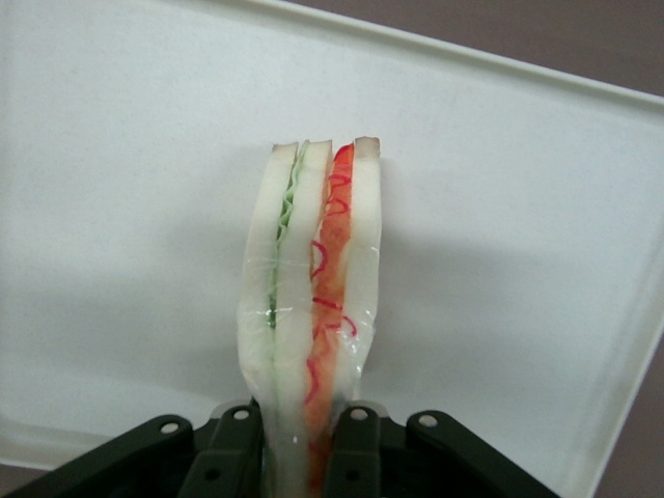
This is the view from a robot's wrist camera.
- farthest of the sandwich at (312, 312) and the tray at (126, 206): the tray
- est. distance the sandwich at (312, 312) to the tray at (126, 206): 13.5cm
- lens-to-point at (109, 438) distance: 23.7cm
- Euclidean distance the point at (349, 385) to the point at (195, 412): 14.5cm
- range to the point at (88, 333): 22.2cm
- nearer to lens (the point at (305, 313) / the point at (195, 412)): the point at (305, 313)
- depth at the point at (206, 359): 22.9cm
